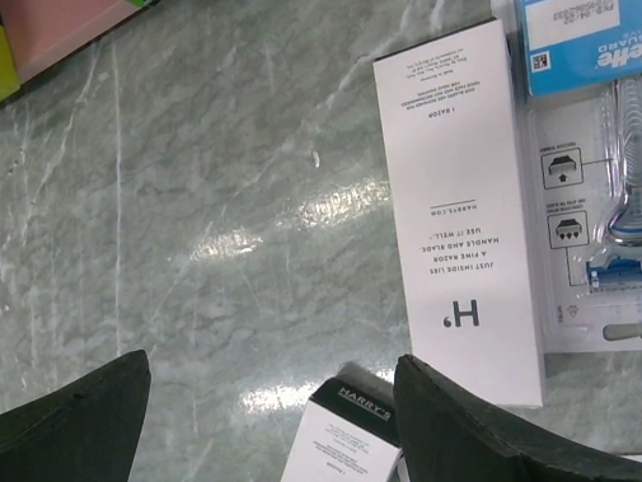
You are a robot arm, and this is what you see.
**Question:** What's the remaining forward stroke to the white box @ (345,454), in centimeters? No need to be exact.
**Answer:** 3 centimeters from the fingertips.

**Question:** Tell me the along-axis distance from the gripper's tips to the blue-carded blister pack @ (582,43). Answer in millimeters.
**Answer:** Around 127 millimeters to go.

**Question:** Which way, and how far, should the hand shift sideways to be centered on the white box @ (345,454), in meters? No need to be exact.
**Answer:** Around 0.04 meters to the right.

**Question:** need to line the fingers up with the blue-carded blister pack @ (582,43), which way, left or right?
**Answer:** From what I can see, right.

